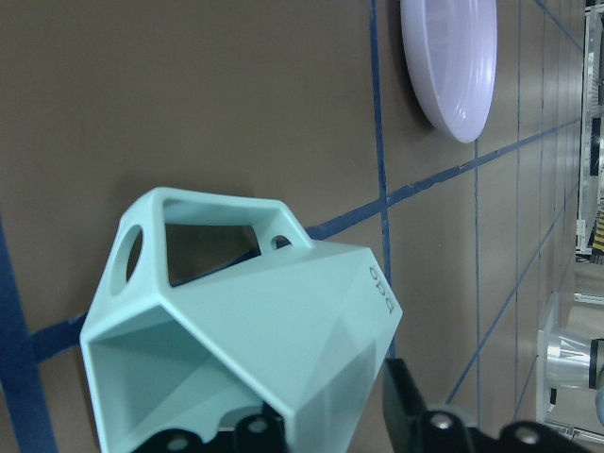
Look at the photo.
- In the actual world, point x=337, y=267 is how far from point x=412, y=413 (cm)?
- around 6.3cm
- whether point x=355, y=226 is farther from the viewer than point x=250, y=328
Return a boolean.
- true
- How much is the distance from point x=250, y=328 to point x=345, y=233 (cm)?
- around 16.2cm
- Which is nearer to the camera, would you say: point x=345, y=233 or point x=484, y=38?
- point x=345, y=233
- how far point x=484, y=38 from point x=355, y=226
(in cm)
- around 28.3cm
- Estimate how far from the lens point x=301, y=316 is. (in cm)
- around 13.7cm
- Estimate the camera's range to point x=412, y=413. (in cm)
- around 11.9cm
